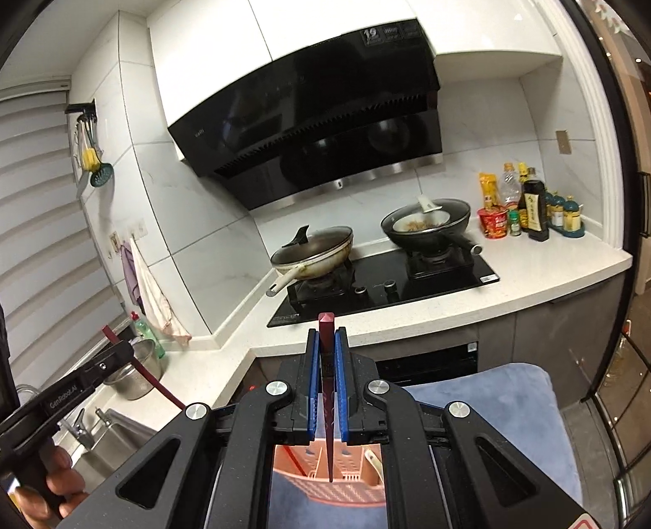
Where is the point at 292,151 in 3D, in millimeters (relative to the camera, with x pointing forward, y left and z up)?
(913, 123, 426)

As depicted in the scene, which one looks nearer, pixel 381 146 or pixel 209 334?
pixel 209 334

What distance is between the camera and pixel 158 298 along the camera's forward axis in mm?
747

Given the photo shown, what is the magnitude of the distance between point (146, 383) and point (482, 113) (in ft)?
5.428

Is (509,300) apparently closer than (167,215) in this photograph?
Yes

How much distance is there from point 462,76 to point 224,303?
135.5 cm

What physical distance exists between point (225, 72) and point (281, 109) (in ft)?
0.794

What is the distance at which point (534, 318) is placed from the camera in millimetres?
541

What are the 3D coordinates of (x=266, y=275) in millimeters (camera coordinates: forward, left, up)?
(1225, 284, -51)

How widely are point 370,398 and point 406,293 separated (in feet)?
2.339

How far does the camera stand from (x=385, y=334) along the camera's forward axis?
2.094 feet

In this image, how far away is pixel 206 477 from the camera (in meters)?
0.048

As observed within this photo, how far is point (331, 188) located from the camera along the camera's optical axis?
3.433 feet

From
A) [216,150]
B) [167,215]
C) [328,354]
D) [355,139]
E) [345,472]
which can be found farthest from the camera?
[355,139]

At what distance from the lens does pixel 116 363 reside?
14.0 centimetres

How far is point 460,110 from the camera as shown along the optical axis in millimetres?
846

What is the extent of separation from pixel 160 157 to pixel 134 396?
32.48 inches

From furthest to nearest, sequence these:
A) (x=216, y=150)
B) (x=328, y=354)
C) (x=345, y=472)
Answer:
(x=216, y=150), (x=345, y=472), (x=328, y=354)

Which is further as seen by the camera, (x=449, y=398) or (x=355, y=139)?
(x=355, y=139)

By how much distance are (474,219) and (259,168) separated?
0.937m

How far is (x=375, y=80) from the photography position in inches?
23.60

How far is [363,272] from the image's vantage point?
99.6 cm

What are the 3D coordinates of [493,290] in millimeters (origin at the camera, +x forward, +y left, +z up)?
(595, -453, -68)
